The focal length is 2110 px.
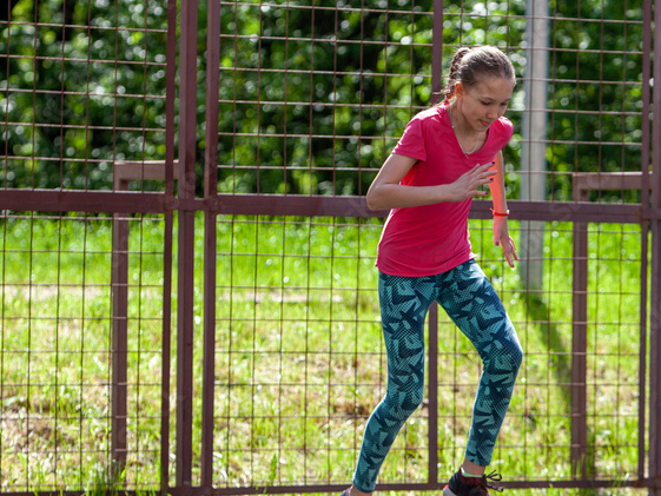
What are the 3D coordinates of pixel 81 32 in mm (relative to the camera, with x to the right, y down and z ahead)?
(-3740, -3246, 31963)

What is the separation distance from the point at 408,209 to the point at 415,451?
4.01m

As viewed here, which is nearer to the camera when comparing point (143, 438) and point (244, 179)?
point (143, 438)

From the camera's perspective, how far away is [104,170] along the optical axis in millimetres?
30098

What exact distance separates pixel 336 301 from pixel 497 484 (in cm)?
733

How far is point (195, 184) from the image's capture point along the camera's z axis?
9730 millimetres

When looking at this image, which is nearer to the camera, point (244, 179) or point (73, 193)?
point (73, 193)

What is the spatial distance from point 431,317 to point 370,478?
201cm

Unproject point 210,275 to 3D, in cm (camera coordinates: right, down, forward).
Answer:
(-56, 13, 987)

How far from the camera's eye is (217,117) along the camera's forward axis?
32.1 ft

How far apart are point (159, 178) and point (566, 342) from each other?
6.49 metres

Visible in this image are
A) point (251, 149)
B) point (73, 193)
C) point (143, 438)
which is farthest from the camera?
point (251, 149)

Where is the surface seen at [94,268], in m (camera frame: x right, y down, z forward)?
(-2.27, 0.19, 20.47)

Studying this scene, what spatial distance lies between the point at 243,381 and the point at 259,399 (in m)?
0.63

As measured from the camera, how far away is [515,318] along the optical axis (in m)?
17.2

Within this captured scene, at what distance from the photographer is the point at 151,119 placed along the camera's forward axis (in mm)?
31033

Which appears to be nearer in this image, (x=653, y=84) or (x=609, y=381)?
(x=653, y=84)

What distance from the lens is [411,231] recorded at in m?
8.09

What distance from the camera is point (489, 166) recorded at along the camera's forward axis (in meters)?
7.32

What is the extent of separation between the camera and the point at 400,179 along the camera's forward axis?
7.62 metres

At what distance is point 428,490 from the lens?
34.1 feet

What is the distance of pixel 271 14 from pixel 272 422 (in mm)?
18326

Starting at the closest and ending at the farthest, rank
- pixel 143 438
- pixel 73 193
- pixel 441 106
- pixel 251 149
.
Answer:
pixel 441 106
pixel 73 193
pixel 143 438
pixel 251 149
